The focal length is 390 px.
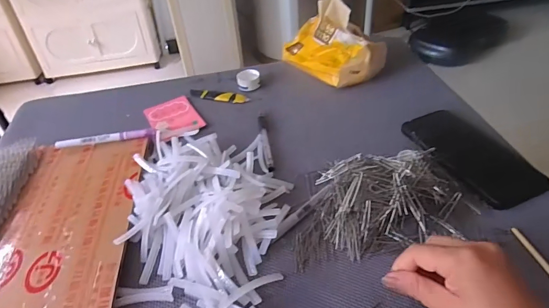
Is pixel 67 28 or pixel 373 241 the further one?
pixel 67 28

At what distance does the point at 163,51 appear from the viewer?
241.5 cm

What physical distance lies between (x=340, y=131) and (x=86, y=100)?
0.427 meters

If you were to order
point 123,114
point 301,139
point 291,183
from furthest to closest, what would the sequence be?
1. point 123,114
2. point 301,139
3. point 291,183

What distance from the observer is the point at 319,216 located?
425 mm

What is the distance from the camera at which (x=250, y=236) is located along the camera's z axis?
396 millimetres

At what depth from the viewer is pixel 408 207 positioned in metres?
0.401

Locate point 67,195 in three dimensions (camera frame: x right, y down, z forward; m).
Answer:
(-0.252, 0.050, 0.465)

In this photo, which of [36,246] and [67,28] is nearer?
[36,246]

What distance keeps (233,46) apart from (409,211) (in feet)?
5.350

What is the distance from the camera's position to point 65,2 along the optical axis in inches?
80.52

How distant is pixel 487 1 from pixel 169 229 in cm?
265.6

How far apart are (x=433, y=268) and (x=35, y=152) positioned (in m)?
0.514

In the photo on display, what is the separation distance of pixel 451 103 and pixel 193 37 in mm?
1545

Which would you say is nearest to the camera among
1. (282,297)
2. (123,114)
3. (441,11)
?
(282,297)

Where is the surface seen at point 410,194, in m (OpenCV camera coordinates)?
(0.138, 0.041, 0.402)

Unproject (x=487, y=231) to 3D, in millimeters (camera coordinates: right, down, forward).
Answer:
(213, 77, 399)

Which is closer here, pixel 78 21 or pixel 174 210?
pixel 174 210

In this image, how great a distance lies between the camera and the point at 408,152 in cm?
46.6

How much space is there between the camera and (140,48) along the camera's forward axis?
2244 millimetres

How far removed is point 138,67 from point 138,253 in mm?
2153

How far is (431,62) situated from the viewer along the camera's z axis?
2.280 metres

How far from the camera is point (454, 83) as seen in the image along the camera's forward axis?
232.3 centimetres
